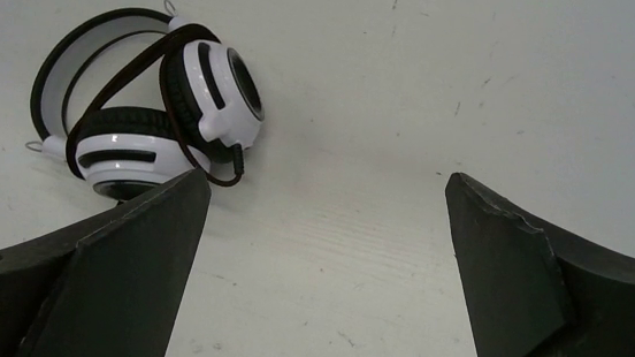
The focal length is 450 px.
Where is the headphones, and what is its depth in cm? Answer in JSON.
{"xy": [127, 150], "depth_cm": 31.3}
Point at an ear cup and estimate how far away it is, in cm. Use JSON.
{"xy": [180, 92], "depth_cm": 33.0}
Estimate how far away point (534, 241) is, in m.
0.089
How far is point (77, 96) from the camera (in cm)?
42.8
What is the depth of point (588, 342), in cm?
6.8
